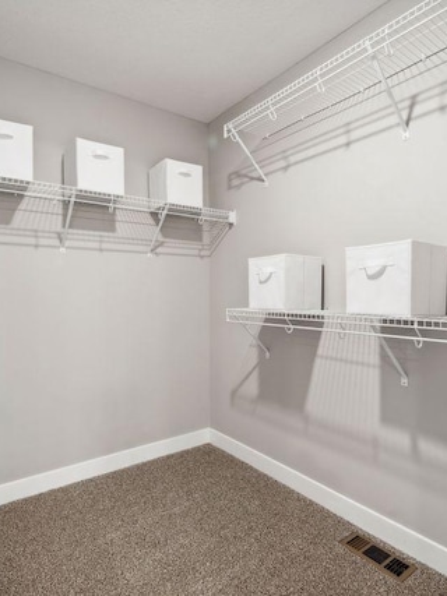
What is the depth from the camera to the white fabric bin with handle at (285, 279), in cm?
197.1
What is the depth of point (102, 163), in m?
2.141
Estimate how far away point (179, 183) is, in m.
2.459
